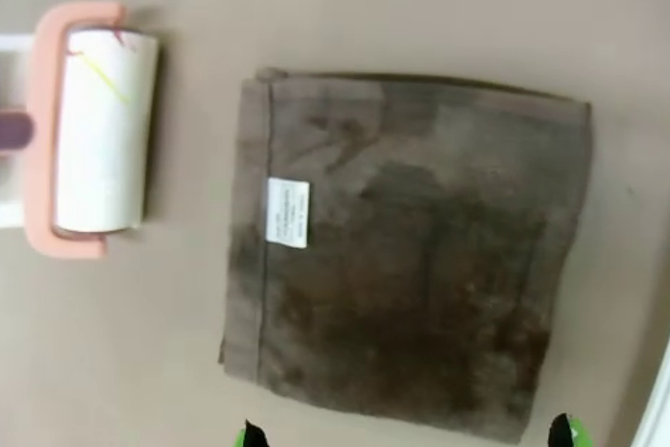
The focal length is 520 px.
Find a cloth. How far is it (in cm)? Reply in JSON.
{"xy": [410, 290], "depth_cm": 23.6}
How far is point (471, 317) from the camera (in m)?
0.23
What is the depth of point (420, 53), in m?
0.22
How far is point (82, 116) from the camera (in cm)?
21.5
